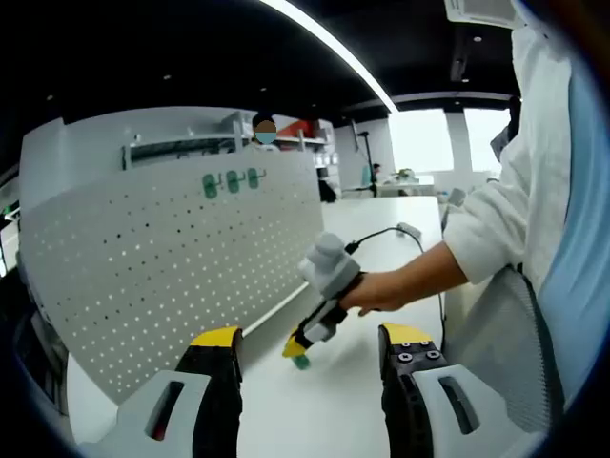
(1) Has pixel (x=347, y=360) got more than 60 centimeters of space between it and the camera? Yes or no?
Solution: No.
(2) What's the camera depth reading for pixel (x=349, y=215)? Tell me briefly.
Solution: Depth: 138.2 centimeters.
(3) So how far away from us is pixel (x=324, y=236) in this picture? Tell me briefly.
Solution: Close to 27.2 centimeters.
